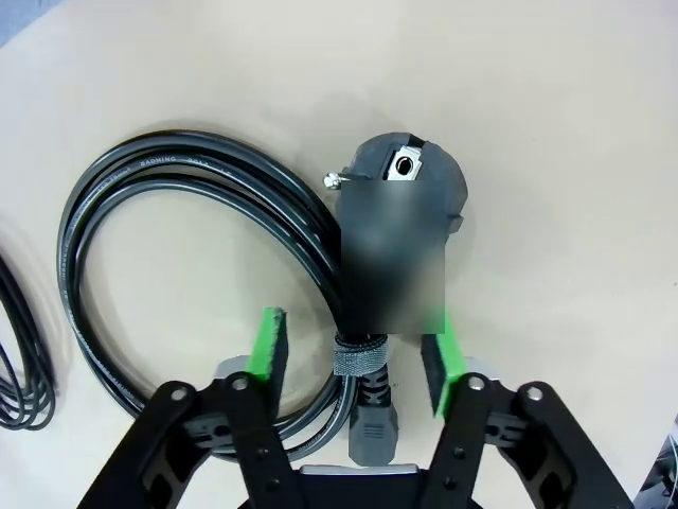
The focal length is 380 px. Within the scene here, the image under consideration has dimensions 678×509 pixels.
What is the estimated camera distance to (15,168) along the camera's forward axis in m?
0.141

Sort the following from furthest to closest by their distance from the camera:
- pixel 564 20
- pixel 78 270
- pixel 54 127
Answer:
pixel 78 270 → pixel 54 127 → pixel 564 20

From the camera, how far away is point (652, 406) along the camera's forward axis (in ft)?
0.535

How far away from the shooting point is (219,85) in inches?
4.88

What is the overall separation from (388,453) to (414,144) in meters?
0.129

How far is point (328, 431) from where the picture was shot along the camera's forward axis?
6.36 inches

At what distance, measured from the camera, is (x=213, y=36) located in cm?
11.7

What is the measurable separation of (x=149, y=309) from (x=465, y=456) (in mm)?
147

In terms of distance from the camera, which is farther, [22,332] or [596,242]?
[22,332]

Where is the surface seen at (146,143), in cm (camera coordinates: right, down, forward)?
(-7.5, -4.6, 12.9)

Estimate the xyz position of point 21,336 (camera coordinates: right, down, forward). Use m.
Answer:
(-0.190, 0.043, 0.168)

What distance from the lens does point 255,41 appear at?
0.385 ft

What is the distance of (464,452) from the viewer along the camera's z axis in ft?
0.256

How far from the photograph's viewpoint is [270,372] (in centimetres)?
11.2

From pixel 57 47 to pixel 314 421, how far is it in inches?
8.55

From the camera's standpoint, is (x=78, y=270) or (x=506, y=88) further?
(x=78, y=270)

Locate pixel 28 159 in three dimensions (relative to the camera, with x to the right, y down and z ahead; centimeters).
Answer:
(-15.6, -5.2, 13.9)

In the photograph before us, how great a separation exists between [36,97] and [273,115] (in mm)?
124

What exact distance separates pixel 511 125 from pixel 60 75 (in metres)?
0.190

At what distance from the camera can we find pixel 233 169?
0.429 feet

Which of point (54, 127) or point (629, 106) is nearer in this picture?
point (629, 106)

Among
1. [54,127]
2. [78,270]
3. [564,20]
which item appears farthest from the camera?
[78,270]

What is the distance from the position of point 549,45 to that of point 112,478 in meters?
0.186
